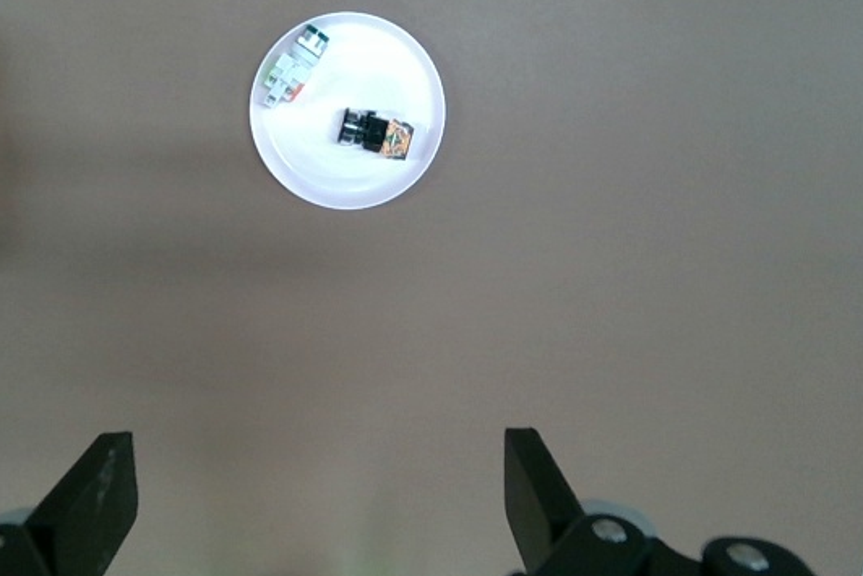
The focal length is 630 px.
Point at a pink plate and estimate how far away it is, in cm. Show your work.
Pixel: (326, 169)
Edges: (347, 12), (347, 210)
Apparent span = 210 − 12 = 198 px
Physical span ≈ 18.6 cm
Distance from the camera = focal length × physical span / apparent span = 630 × 18.6 / 198 = 59.2 cm
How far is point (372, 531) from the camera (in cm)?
70.2
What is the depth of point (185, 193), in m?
0.625
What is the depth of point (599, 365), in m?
0.662
